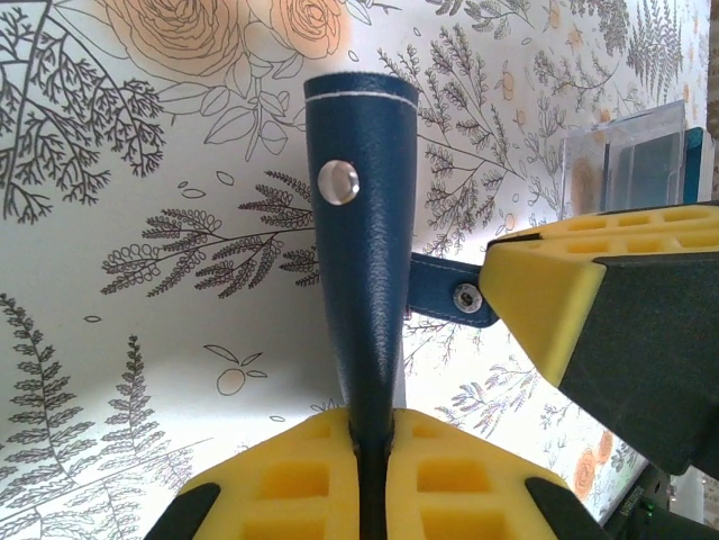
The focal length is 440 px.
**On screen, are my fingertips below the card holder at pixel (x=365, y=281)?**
yes

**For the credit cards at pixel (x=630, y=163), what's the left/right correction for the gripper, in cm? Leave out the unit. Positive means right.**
15.0

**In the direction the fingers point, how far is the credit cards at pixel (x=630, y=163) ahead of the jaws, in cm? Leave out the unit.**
18.0

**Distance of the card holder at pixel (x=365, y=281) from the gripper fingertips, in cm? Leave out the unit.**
4.1

